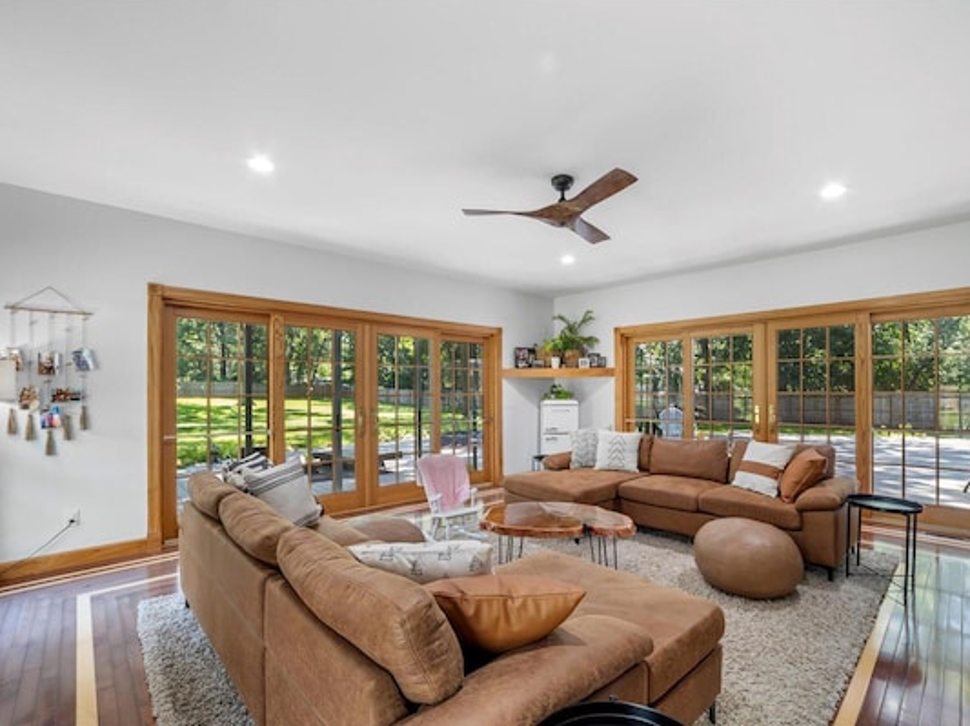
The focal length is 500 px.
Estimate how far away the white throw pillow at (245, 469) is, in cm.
290.3
